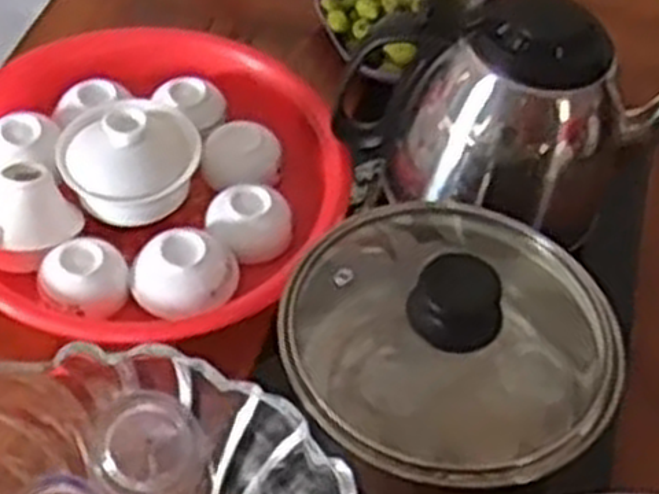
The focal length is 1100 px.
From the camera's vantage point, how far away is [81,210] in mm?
661

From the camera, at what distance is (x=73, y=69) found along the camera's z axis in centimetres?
72.6

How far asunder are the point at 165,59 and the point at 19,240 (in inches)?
6.81

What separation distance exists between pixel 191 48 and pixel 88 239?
172 mm

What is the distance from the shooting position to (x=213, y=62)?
732 mm

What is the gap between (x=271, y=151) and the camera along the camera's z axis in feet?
2.298

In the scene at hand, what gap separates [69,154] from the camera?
0.641 m

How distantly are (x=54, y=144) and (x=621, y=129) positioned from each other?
0.336m

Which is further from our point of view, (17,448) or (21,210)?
(21,210)

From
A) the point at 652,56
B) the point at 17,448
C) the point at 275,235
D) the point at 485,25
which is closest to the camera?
the point at 17,448

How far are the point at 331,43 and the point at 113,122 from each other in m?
0.207

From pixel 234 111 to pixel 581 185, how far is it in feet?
0.748

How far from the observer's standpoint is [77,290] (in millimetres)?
621

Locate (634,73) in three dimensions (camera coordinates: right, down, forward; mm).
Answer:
(234, -133, 860)

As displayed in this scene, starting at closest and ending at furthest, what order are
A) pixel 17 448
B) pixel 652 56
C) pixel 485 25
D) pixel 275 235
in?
pixel 17 448 → pixel 485 25 → pixel 275 235 → pixel 652 56

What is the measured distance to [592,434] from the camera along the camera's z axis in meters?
0.544

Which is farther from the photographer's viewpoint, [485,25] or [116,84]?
[116,84]

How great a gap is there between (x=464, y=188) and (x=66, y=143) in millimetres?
235

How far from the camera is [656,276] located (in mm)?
645

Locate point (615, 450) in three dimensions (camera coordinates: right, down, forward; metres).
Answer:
(0.149, 0.106, 0.593)

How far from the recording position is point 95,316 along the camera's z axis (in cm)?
62.0

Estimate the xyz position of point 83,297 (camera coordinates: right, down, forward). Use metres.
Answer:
(-0.140, 0.029, 0.622)

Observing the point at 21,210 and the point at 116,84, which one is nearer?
the point at 21,210
